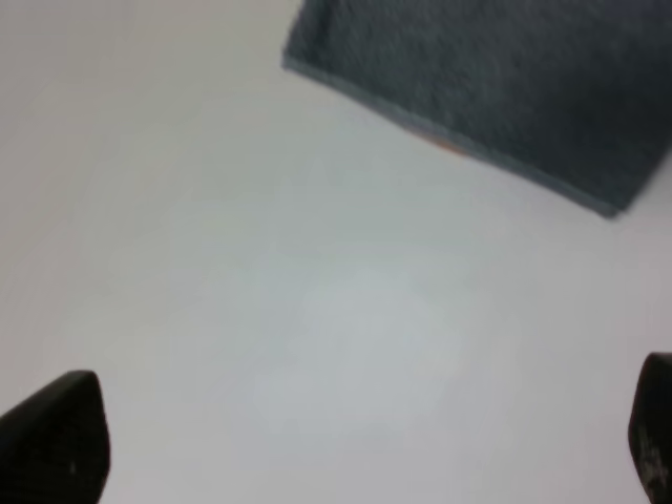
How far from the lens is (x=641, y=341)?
0.889 feet

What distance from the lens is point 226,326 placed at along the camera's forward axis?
0.34m

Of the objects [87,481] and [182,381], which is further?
[182,381]

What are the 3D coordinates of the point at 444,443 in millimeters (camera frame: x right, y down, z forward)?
(50, 90, 307)

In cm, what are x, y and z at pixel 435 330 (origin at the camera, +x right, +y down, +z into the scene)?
(4.5, 3.5, 30.2)

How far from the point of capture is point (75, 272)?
373mm

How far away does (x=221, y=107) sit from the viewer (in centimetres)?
32.7

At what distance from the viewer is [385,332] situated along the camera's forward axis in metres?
0.31

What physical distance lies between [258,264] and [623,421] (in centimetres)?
18.6

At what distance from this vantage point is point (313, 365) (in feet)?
1.07

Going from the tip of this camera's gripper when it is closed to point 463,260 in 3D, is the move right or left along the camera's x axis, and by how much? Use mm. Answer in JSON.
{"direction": "right", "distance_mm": 53}

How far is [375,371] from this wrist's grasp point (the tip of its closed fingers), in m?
0.19

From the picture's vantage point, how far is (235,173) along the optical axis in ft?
1.08

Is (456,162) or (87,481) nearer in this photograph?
(87,481)

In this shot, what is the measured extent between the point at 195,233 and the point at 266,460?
128mm

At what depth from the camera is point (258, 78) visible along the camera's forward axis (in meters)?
0.32

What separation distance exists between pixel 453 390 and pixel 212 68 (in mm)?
200

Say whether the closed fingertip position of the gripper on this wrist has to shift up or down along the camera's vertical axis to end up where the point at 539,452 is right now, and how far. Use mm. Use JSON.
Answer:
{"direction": "down", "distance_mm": 59}

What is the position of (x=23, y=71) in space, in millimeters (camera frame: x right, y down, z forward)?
(-182, -105, 368)

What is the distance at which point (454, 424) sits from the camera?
0.30m

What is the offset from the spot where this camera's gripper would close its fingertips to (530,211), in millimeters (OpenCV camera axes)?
(79, -49, 154)

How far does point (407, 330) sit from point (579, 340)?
0.08 meters

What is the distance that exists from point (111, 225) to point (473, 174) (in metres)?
0.20

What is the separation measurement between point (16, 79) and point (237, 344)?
0.20 meters
